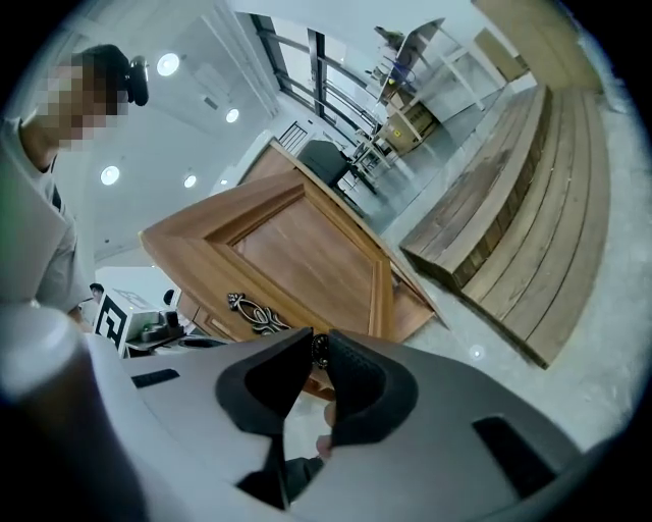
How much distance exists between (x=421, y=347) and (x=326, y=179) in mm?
1467

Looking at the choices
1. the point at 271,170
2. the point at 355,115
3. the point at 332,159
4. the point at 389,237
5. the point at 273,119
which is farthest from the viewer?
the point at 273,119

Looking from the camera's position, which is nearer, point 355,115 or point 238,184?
point 238,184

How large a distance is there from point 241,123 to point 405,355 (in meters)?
7.052

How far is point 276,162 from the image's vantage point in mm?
270

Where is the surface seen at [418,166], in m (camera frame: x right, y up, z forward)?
(0.703, 0.657, 0.947)

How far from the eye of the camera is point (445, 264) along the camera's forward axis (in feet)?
1.319

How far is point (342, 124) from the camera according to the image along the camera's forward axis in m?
3.738

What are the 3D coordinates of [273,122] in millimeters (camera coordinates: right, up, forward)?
(-1968, 5190, 4780)

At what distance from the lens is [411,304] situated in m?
0.492

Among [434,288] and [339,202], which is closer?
[339,202]

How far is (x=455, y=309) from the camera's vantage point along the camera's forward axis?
1.445ft

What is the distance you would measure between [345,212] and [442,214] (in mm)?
542

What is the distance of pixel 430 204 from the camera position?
65.0cm

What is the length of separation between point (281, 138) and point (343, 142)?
8.318ft

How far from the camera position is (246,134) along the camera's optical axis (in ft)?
15.364

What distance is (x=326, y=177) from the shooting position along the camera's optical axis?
1.395 metres

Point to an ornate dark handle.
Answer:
(255, 312)
